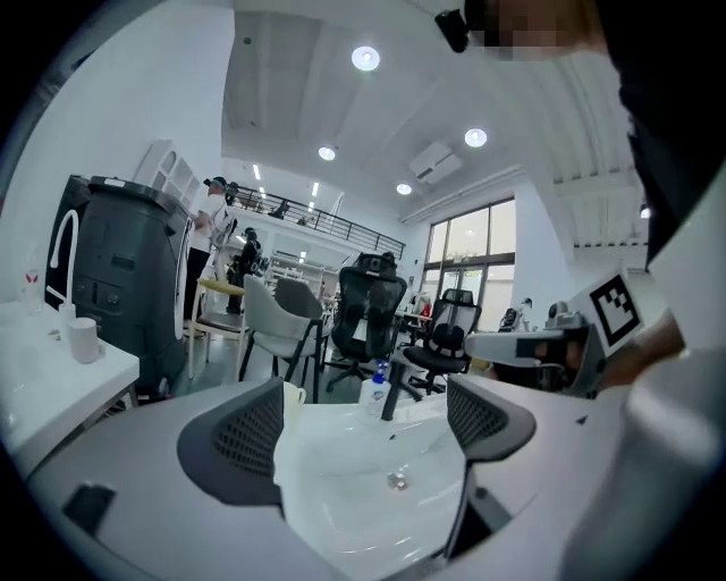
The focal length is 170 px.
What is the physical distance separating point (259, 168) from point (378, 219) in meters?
4.943

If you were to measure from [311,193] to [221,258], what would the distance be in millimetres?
5707

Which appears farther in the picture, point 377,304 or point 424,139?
point 424,139

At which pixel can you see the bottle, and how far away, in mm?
(373,386), 401 mm

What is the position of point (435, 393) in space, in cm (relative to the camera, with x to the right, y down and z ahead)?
(65.6, 95.1, 141.2)

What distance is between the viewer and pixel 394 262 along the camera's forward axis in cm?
129.7

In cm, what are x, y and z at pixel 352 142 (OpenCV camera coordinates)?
(-41.5, -482.2, 446.6)

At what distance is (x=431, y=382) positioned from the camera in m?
1.438

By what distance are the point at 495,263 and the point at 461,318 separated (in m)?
3.375

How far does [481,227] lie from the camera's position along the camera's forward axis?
4296 mm

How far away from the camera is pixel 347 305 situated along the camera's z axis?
53.12 inches

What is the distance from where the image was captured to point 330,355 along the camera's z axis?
6.035ft

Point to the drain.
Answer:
(397, 481)

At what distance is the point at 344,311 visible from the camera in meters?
1.365

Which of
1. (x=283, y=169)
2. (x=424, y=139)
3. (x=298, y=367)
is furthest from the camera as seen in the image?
(x=283, y=169)

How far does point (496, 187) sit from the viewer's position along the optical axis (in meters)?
3.540

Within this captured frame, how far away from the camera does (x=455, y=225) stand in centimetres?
521.5

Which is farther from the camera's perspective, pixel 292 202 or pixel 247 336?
pixel 292 202

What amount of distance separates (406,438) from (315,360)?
0.741m
